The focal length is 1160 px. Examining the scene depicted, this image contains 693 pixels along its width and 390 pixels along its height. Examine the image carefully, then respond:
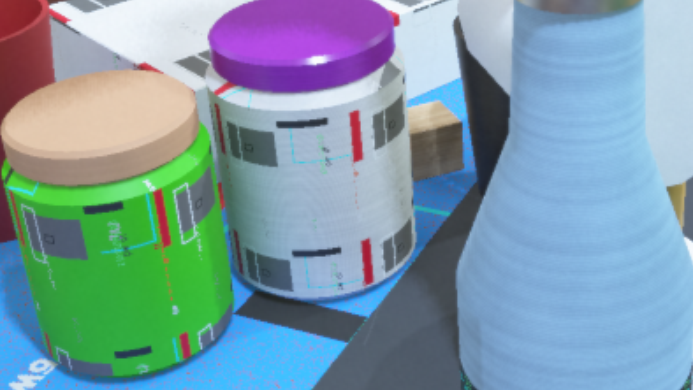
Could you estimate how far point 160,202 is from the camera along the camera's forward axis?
1.480 ft

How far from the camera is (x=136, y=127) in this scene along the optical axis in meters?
0.449

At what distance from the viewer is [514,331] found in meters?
0.269

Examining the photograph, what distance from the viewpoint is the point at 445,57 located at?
2.263 feet

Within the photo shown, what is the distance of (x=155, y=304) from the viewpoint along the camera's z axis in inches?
18.49

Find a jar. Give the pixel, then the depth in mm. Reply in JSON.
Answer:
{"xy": [118, 222], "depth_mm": 447}

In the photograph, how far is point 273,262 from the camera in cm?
51.2

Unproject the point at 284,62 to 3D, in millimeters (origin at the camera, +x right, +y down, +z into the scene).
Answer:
(-25, -53, 463)

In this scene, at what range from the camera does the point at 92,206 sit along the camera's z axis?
44.2 centimetres

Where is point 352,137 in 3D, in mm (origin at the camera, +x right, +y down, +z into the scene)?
(3, -24, 479)

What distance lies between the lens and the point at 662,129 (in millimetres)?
374
